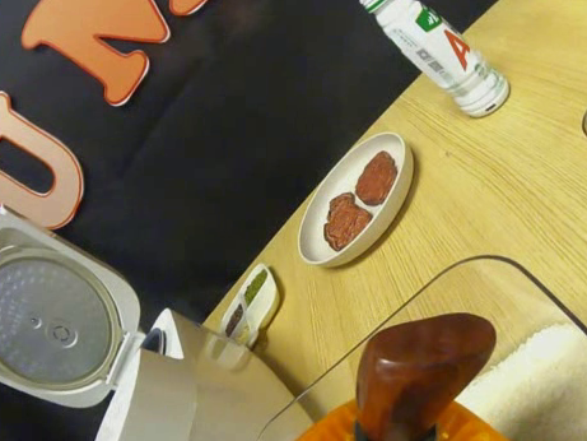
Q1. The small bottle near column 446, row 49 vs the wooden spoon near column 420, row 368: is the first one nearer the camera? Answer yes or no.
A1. No.

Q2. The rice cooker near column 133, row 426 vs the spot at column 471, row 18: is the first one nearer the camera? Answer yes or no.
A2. Yes.

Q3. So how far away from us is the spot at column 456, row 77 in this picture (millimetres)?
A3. Its depth is about 357 millimetres.

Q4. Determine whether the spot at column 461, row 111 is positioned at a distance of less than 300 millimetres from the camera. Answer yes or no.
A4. No.

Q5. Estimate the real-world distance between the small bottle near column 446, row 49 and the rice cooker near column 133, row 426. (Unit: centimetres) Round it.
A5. roughly 43 centimetres

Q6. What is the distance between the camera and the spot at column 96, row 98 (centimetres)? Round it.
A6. Close to 67 centimetres.

